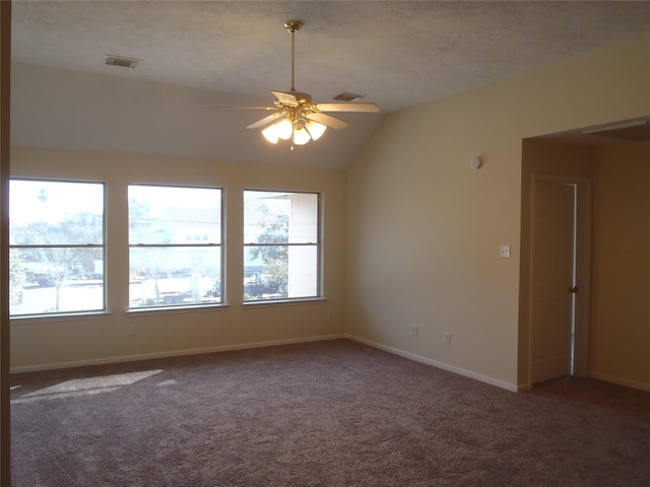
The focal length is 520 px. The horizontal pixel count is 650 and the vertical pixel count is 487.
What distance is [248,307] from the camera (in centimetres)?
657

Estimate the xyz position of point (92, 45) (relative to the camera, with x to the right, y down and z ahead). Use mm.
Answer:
(-1817, -1555, 4051)

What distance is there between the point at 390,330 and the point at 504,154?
2.58 metres

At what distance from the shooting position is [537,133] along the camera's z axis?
15.3 feet

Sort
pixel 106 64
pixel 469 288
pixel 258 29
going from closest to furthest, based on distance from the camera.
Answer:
pixel 258 29 → pixel 106 64 → pixel 469 288

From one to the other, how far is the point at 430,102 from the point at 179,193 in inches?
122

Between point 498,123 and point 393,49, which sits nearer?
point 393,49

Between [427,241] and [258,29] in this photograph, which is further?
[427,241]

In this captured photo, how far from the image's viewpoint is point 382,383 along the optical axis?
5.12 m

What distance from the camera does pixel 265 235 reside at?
6.80 metres

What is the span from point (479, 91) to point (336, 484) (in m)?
3.91

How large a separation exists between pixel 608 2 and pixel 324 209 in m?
4.40

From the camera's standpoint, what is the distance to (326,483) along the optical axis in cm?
310

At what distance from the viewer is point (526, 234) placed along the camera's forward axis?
4.87 metres

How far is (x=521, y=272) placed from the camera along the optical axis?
191 inches

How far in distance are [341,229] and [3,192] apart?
6.14m

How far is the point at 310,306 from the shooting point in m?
7.02

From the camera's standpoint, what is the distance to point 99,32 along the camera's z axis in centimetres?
380

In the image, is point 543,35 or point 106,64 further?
point 106,64

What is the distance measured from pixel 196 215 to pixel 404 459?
400 centimetres

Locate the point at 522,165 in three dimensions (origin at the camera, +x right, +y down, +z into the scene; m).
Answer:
(1.84, -0.72, 4.81)

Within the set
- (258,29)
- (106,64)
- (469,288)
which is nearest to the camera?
(258,29)

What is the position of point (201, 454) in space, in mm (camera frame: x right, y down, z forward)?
(-826, 1410, 3461)
